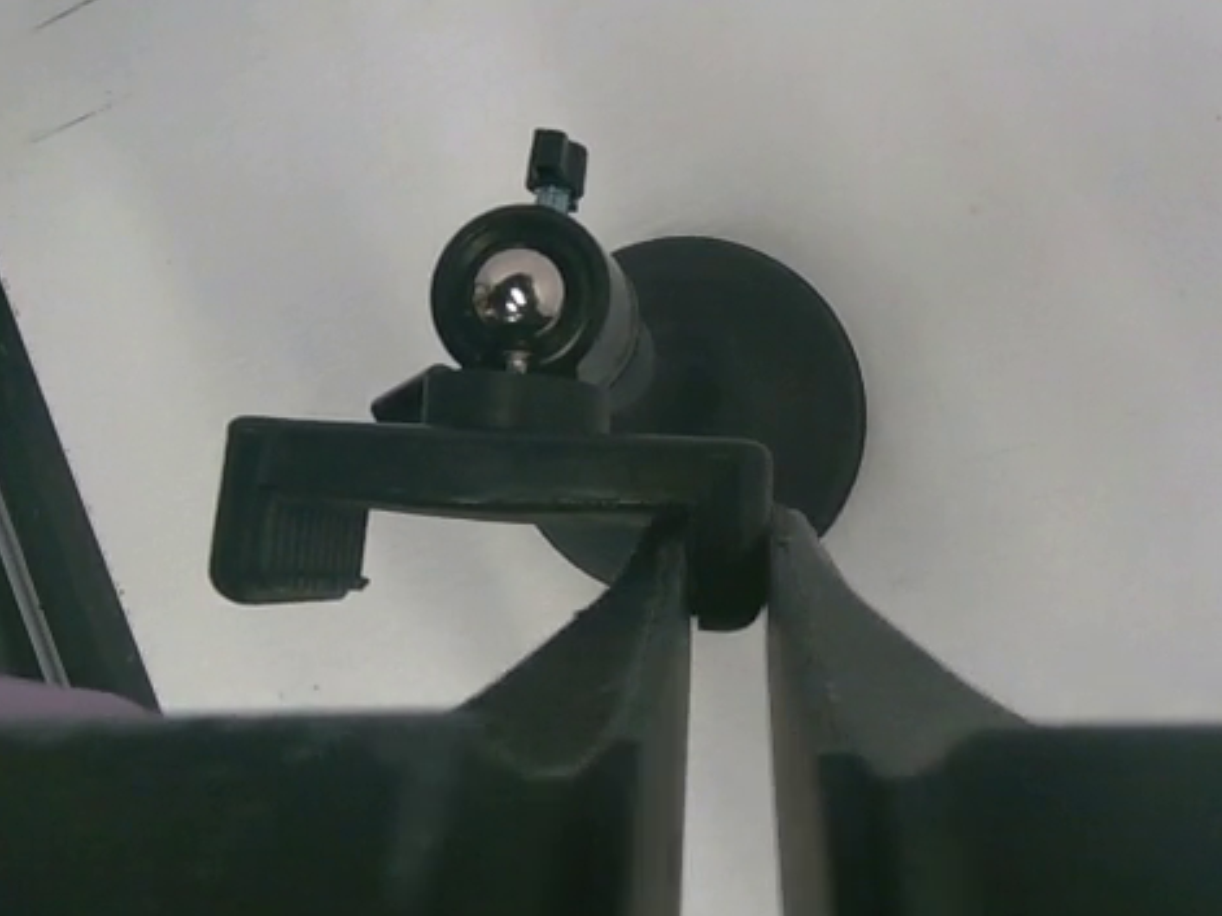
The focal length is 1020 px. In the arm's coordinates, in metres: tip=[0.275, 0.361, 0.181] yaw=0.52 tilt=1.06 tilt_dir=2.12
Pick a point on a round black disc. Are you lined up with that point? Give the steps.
Round black disc: pixel (753, 356)
Going straight down, the gripper lands at: (728, 535)
Offset right in the image ~ -0.004 m
Offset up in the image ~ 0.064 m
Image right, in the arm's axes = (cos(yaw), sin(yaw)) = (cos(0.52), sin(0.52)) = (0.868, 0.497)
Image up, in the arm's axes = (-sin(yaw), cos(yaw)) = (-0.497, 0.868)
Move = offset right * image right + offset up * image up = -0.004 * (0.868, 0.497) + 0.064 * (-0.497, 0.868) = (-0.035, 0.054) m
Goal = tip + move = (0.275, 0.361) + (-0.035, 0.054) = (0.240, 0.415) m
Distance to move = sqrt((-0.035)**2 + 0.054**2) = 0.064 m
Lined up (within 0.02 m)? 0.064 >= 0.02, so no
